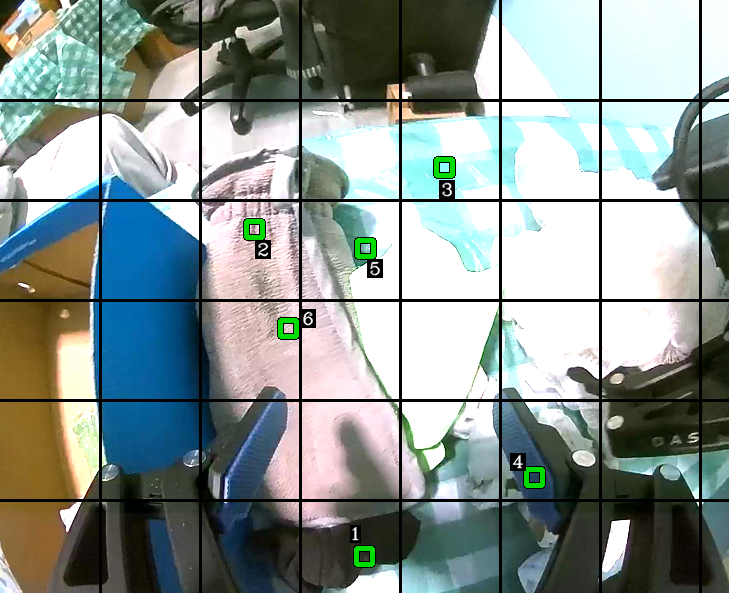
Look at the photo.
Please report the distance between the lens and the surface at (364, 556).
Roughly 13.6 centimeters
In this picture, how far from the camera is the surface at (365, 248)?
Roughly 20.2 centimeters
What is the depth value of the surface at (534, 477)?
Roughly 6.7 centimeters
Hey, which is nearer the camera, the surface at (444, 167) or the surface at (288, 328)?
The surface at (288, 328)
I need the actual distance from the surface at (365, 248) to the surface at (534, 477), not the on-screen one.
Roughly 16.0 centimeters
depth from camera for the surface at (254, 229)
Roughly 15.5 centimeters
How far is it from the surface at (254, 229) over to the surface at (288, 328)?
Roughly 5.2 centimeters
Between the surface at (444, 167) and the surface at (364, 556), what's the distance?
Roughly 24.6 centimeters
